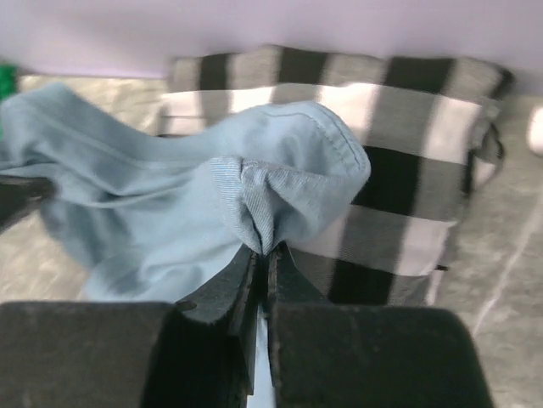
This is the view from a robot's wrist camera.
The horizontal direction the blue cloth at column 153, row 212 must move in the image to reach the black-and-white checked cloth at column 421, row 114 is right.
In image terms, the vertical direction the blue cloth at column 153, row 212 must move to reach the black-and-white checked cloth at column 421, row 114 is up.
